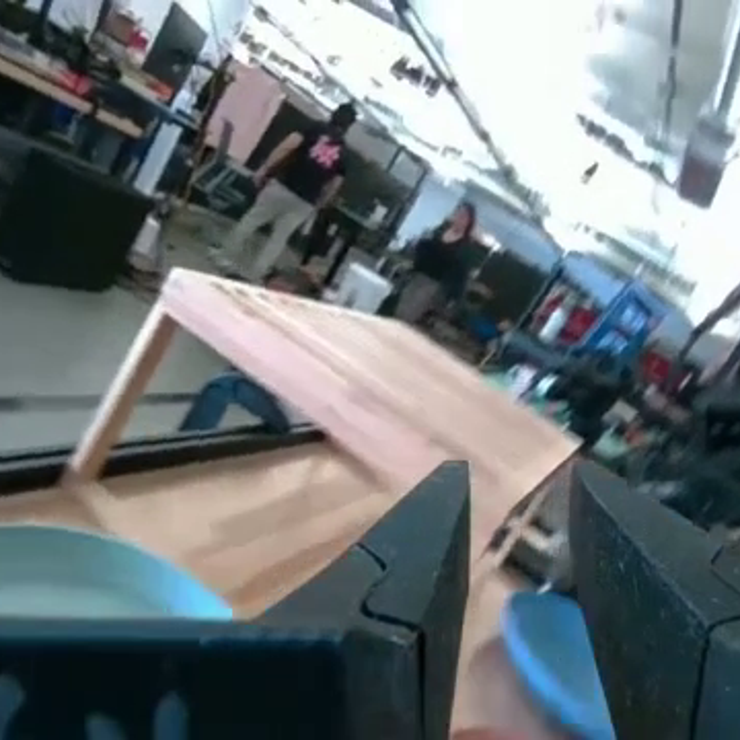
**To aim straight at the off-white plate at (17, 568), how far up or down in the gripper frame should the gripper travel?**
158 mm down

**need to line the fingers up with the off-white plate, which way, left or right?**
left

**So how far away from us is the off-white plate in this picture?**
346 mm

